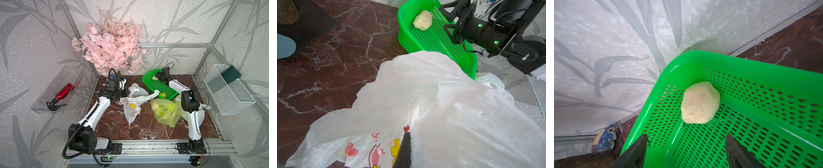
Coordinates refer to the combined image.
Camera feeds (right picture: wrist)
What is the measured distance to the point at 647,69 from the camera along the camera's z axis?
0.234m

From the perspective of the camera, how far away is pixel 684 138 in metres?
0.211

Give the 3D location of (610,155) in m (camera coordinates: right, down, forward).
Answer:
(-0.269, 0.240, 0.339)

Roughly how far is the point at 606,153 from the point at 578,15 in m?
0.402

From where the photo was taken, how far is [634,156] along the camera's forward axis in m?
0.073

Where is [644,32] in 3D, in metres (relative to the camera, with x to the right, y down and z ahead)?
(-0.072, -0.085, 0.165)

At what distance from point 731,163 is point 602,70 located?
27.5 cm

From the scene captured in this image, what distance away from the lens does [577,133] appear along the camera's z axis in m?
0.482

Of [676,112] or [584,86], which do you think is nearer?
[676,112]

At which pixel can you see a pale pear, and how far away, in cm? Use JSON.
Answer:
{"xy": [700, 102], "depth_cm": 15.7}

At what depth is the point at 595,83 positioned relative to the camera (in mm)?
237

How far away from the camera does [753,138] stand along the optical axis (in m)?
0.148

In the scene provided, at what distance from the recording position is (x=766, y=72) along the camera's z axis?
0.094m

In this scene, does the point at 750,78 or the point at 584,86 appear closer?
the point at 750,78

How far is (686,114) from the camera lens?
16.8 centimetres

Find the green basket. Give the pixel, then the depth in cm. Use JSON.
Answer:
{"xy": [757, 69], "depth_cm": 9.8}

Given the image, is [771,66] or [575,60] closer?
[771,66]

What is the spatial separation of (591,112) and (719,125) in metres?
0.439

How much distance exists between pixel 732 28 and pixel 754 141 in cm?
19.2
